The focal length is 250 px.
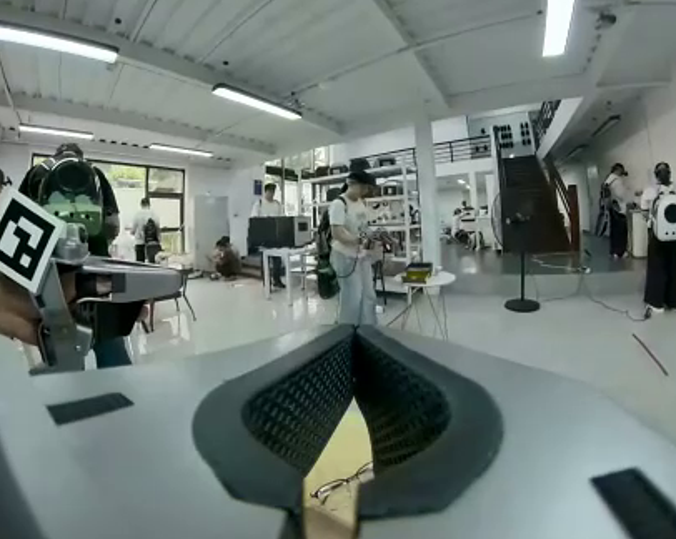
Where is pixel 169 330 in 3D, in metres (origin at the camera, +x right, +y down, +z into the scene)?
(-1.961, 0.791, 2.764)

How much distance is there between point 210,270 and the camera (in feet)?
18.38

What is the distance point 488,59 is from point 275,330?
391.4 centimetres

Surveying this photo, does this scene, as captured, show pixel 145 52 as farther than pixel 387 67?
No

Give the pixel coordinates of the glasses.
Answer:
(342, 483)

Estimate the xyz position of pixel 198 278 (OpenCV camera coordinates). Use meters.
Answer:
(-3.025, 0.303, 5.293)

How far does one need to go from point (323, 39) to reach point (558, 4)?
6.570ft

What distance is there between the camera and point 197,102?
2.85 m

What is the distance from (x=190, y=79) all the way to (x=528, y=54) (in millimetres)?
3765

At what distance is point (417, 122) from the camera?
3246 millimetres

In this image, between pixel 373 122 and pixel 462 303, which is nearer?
pixel 462 303

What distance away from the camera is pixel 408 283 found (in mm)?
1877

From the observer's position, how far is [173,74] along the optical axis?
1854 millimetres

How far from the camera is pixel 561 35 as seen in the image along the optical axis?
2.956 ft

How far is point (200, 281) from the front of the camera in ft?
16.31

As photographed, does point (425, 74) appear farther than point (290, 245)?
No

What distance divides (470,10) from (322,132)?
3387 millimetres

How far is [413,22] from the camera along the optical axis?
1.45 m
